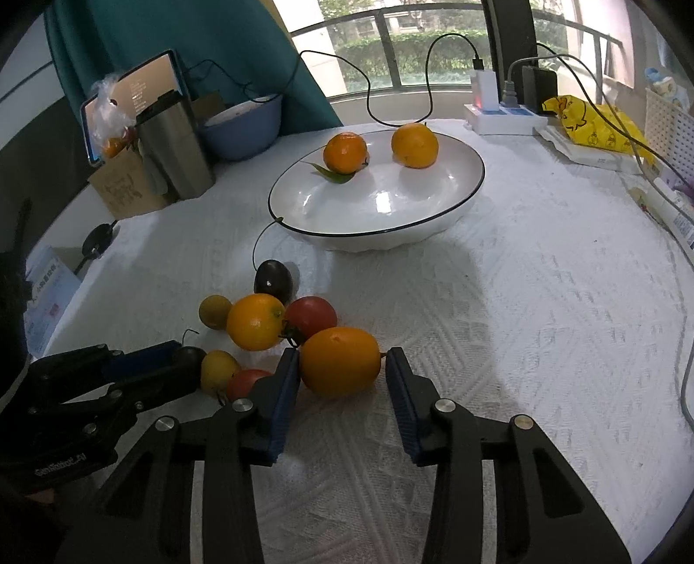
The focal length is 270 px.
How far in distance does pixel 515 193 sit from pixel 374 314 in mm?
158

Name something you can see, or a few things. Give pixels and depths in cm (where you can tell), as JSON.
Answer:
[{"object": "white plate", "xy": [377, 230]}, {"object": "white basket", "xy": [670, 125]}, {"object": "red tomato", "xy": [311, 317], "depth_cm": 13.0}, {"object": "yellow bag", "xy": [587, 120]}, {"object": "cardboard box", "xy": [123, 186], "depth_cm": 33.4}, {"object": "power strip", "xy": [499, 116], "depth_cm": 24.6}]

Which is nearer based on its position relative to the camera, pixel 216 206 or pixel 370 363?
pixel 370 363

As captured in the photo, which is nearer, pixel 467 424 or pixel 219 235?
pixel 467 424

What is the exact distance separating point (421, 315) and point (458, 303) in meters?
0.021

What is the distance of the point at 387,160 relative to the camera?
24.8 cm

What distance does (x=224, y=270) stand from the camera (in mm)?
208

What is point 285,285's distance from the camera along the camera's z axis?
15.9 centimetres

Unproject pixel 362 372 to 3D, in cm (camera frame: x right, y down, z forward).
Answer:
(0.6, 3.7, 10.6)

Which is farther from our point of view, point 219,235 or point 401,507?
point 219,235

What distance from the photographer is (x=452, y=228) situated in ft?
0.571

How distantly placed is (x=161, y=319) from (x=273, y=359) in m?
0.128

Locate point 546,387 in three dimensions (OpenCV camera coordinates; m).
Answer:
(0.094, 0.049, 0.094)

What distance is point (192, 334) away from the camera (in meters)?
0.171

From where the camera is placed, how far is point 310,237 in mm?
165

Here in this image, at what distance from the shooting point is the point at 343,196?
0.744ft

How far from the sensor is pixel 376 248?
16.2 cm

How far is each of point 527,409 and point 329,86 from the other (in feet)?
6.928
